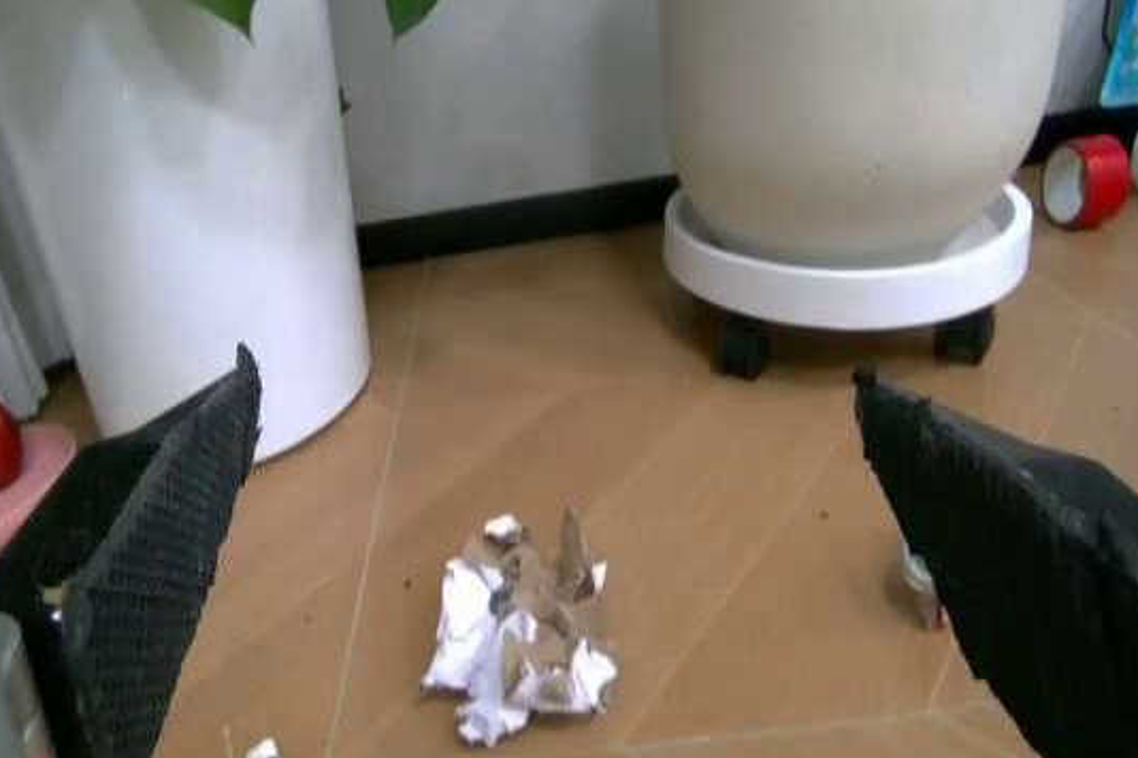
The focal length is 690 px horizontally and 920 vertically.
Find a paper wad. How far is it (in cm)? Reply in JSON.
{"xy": [518, 648], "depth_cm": 47.6}
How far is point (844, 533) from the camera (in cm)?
57.7
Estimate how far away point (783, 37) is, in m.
0.639
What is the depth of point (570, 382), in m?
0.827
